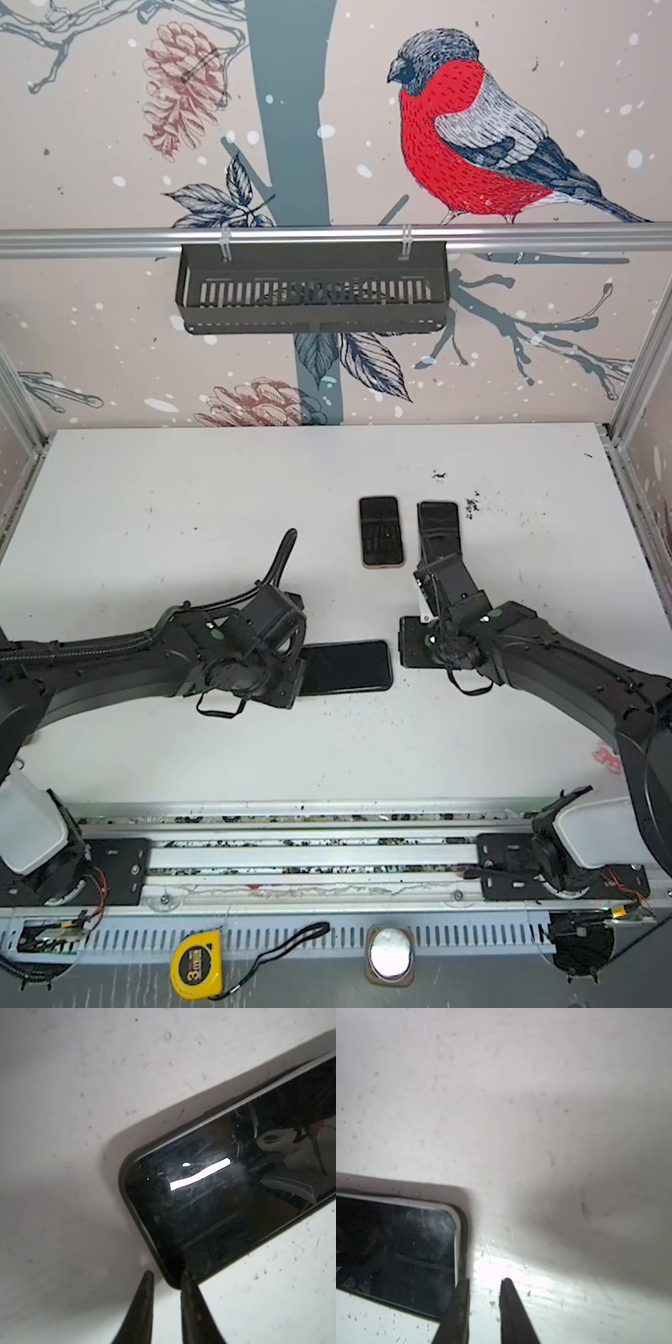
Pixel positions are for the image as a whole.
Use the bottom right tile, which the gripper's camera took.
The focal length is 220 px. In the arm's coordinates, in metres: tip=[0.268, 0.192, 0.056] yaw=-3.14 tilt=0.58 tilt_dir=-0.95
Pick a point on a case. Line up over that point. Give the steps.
Case: at (463, 1239)
Going straight down, the gripper lands at: (507, 1252)
Gap right in the image ≈ -0.028 m
Gap up in the image ≈ 0.005 m
Image right, in the arm's axes = (cos(yaw), sin(yaw)) = (cos(-3.14), sin(-3.14)) = (-1.000, -0.002)
Image up, in the arm's axes = (-sin(yaw), cos(yaw)) = (0.002, -1.000)
Move = gap right × image right + gap up × image up = -0.028 × (-1.000, -0.002) + 0.005 × (0.002, -1.000) = (0.028, -0.005) m
New position = tip + move = (0.268, 0.192) + (0.028, -0.005) = (0.296, 0.187) m
Length of the move = √(0.028² + (-0.005)²) = 0.028 m
Lined up already (within 0.02 m)? 0.028 ≥ 0.02, so no
